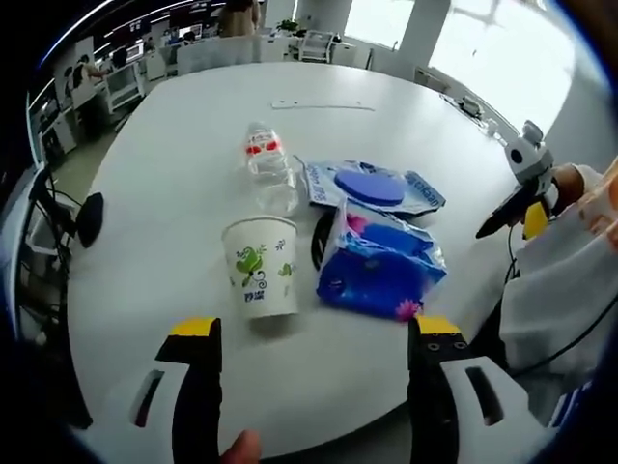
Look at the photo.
To pick up the cup, how wide is it across?

5.6 centimeters, roughly.

The cup — depth?

14.7 centimeters or so.

distance the cup at pixel (260,279) and the tabletop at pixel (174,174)

That's roughly 25.1 centimeters.

